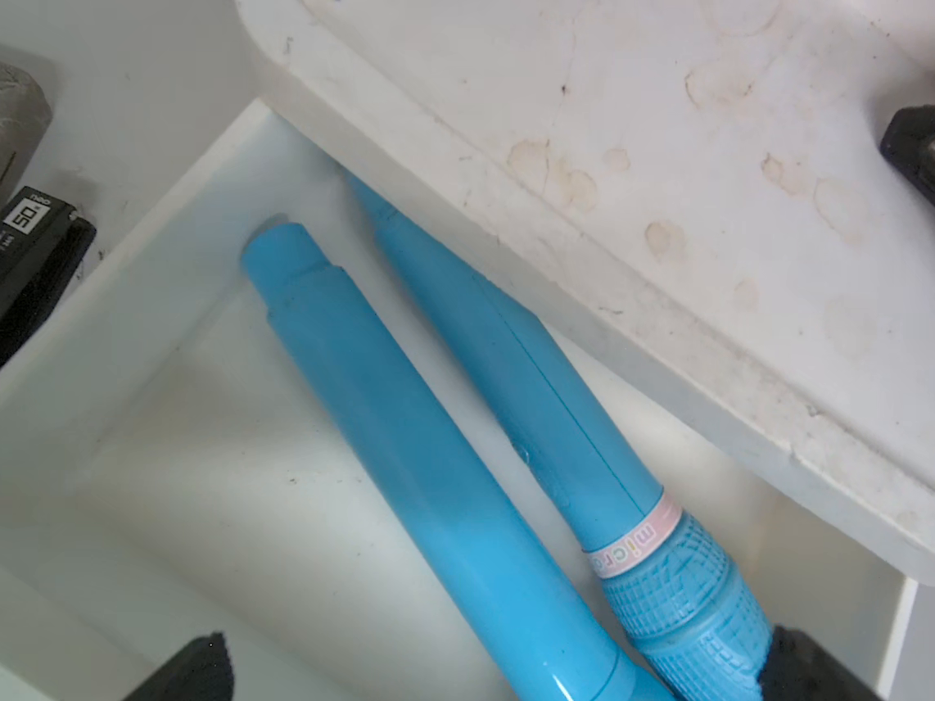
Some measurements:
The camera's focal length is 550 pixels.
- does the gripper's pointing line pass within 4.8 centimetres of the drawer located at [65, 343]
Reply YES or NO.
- NO
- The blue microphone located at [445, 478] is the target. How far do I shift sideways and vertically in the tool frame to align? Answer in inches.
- Left: 0.7 inches and down: 0.9 inches
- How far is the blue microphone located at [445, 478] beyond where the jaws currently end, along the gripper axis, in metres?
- 0.075 metres
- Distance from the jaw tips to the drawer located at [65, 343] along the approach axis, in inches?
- 2.1 inches
